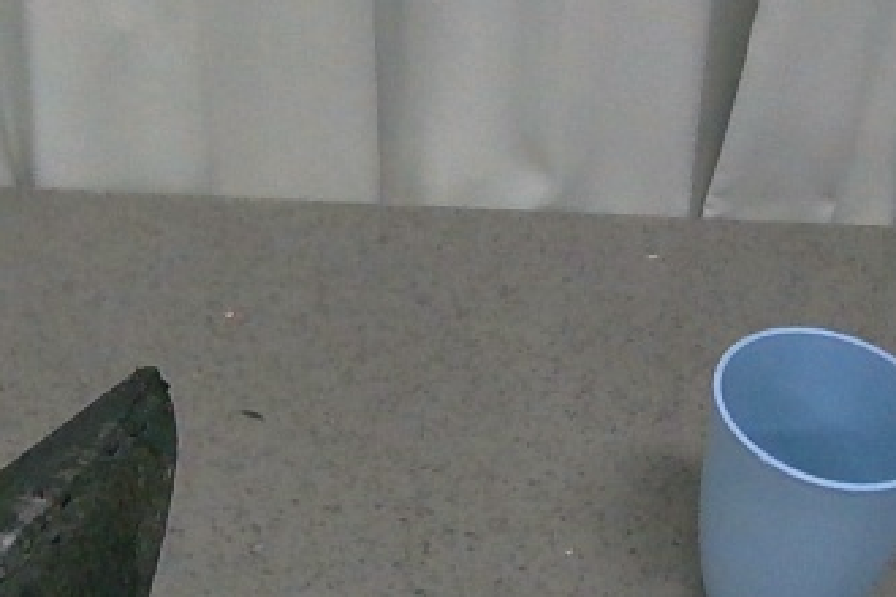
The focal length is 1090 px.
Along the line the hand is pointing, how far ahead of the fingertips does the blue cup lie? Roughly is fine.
7 inches.
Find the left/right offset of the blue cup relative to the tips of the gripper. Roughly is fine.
3 inches to the right.
